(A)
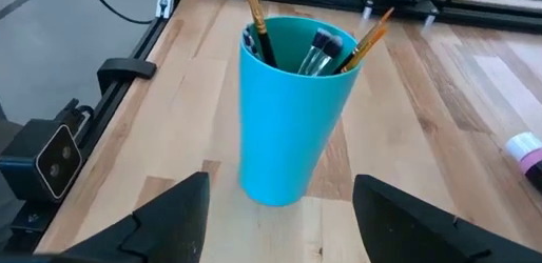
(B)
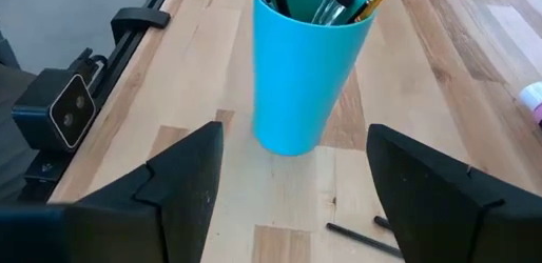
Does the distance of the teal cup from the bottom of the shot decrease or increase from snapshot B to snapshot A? Decrease
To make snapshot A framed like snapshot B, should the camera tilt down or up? Down
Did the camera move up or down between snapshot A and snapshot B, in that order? Down
